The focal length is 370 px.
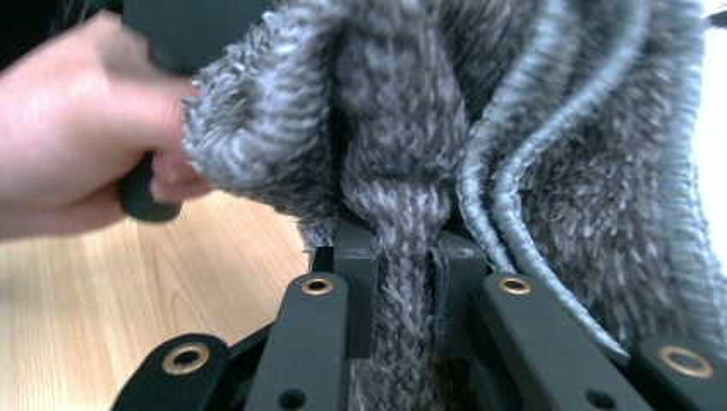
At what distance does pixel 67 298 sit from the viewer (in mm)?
253

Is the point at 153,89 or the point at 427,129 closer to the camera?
the point at 427,129

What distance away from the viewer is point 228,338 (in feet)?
0.728

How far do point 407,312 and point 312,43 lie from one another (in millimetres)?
58

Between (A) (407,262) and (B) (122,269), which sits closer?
(A) (407,262)

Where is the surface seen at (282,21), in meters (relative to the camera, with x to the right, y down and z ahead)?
(-0.015, -0.036, 0.072)

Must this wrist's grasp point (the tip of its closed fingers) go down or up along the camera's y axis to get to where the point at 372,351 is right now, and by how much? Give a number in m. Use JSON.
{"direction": "down", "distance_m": 0.024}

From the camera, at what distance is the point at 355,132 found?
0.081 meters

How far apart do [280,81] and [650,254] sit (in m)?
0.084

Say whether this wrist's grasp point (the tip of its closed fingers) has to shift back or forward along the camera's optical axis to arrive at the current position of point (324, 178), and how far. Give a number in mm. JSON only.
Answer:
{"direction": "back", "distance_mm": 23}

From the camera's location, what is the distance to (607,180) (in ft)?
0.271

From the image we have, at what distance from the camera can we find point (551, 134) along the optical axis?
0.082m

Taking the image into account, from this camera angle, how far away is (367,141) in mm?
80

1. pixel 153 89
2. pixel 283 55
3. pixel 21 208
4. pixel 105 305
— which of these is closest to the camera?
pixel 283 55

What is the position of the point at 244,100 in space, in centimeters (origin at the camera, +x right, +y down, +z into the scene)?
(-2.4, -2.2, 7.7)

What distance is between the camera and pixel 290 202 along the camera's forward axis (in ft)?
0.299

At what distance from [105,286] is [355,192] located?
0.250 metres

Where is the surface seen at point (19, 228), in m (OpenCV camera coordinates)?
(-0.134, 0.009, 0.145)

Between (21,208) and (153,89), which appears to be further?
(21,208)

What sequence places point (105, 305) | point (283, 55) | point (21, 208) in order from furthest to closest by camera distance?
point (105, 305), point (21, 208), point (283, 55)

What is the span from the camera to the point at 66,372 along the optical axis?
8.71 inches

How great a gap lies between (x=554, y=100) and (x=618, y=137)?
16 millimetres

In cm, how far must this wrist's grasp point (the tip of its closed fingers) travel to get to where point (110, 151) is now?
9.3

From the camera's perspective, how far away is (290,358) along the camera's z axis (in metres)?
0.054

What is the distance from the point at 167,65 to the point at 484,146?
0.093 metres

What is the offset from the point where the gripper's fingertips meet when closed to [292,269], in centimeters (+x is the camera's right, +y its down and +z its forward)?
(-5.5, 3.4, 13.4)
